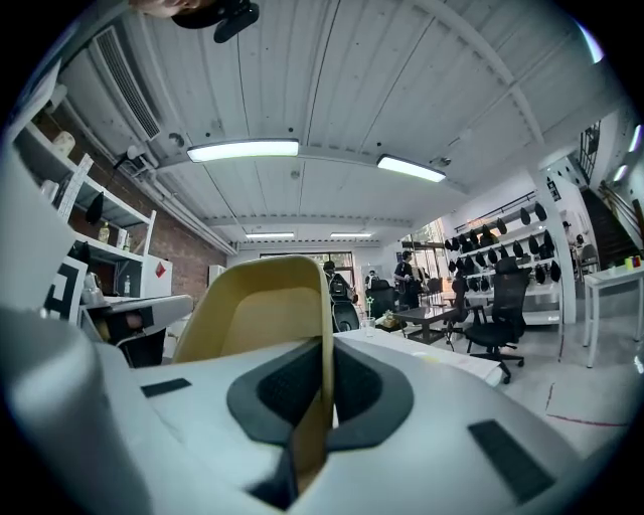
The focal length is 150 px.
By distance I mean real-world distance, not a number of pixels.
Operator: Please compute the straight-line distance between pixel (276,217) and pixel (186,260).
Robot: As the crow flies, pixel (276,217) to pixel (186,260) is 226.4 centimetres.
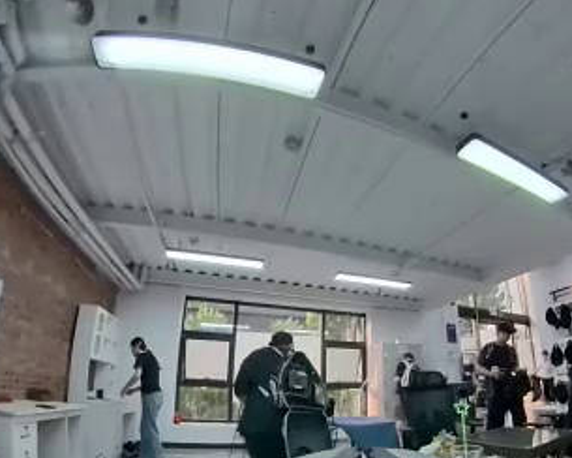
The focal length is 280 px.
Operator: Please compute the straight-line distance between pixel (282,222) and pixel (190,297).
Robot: As the crow flies, pixel (282,222) to pixel (190,297) is 276.2 centimetres.
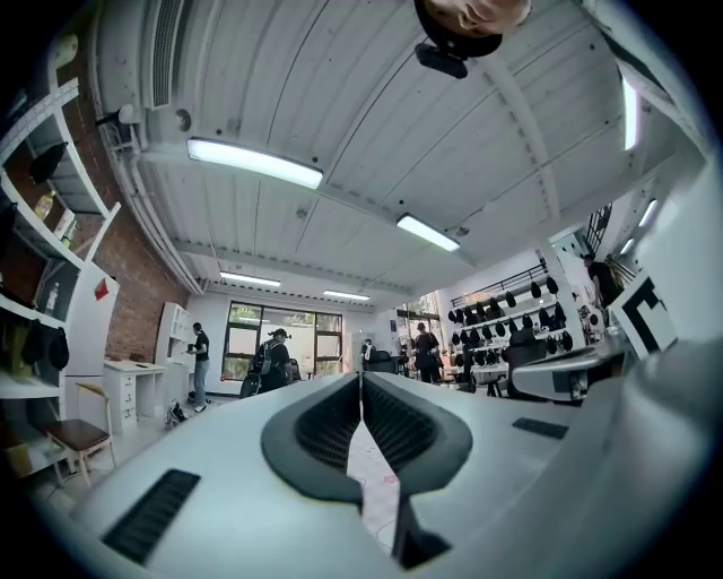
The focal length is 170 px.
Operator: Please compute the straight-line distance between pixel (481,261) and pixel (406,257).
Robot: As the crow flies, pixel (481,261) to pixel (406,257) is 186.9 centimetres.
